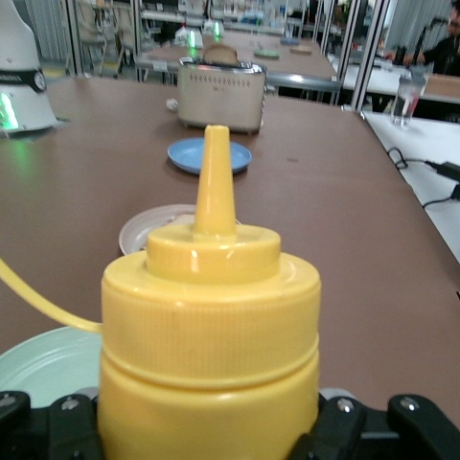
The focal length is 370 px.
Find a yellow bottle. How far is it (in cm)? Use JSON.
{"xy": [208, 356], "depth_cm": 8.0}
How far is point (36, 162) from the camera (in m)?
0.801
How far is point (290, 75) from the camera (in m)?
2.106
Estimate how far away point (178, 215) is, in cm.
64.5
